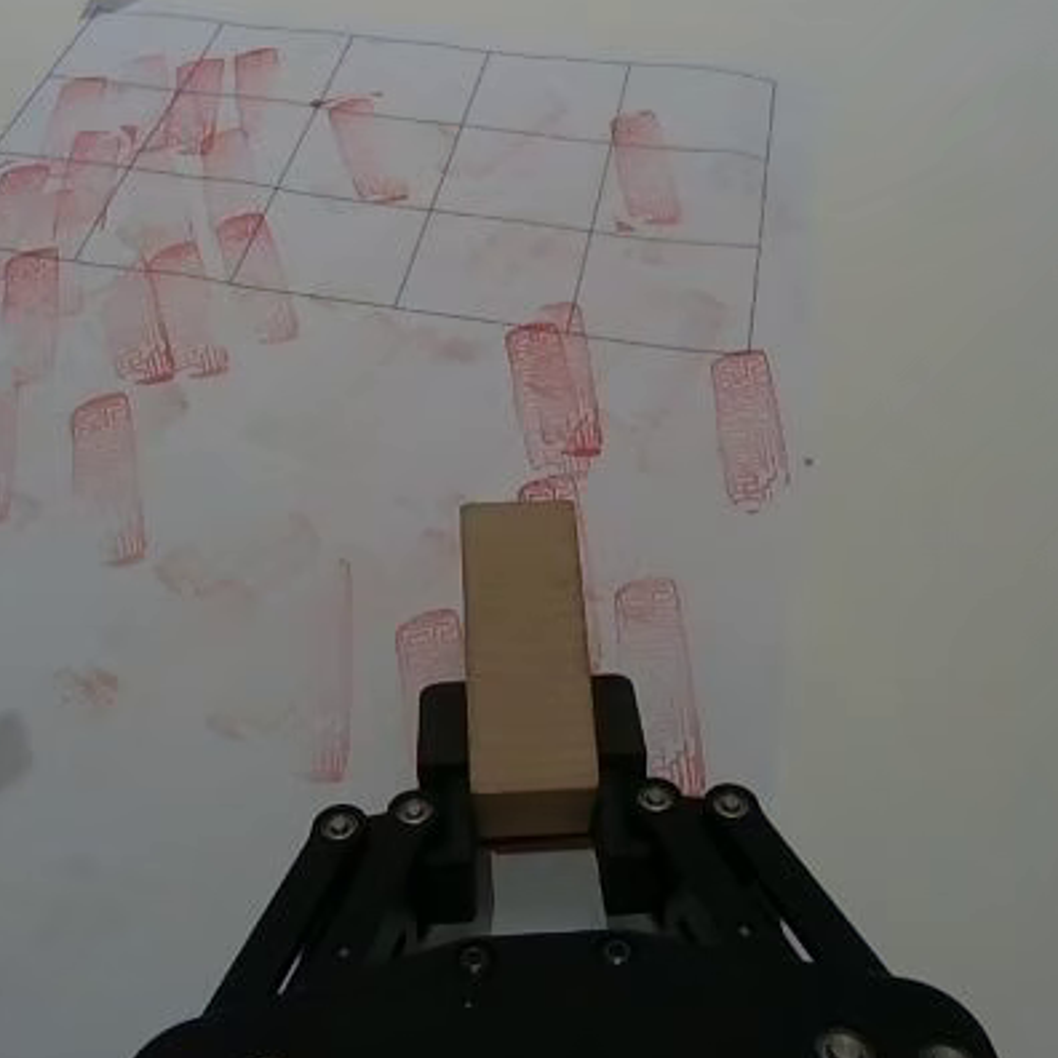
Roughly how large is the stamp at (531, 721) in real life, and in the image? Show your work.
Real size: about 5.2 cm
Edges: (523, 504), (536, 840)
Size in the image = sqrt((536 - 523)^2 + (840 - 504)^2) = 336 px
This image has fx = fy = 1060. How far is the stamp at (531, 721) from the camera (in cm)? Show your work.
Distance = focal length * real size / size in the image = 1060 * 5.2 / 336 = 16.4 cm
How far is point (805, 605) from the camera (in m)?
0.18
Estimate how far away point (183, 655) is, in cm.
17.5
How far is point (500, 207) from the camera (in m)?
0.23
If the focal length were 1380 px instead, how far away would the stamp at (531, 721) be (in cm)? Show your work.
Distance = focal length * real size / size in the image = 1380 * 5.2 / 336 = 21.4 cm
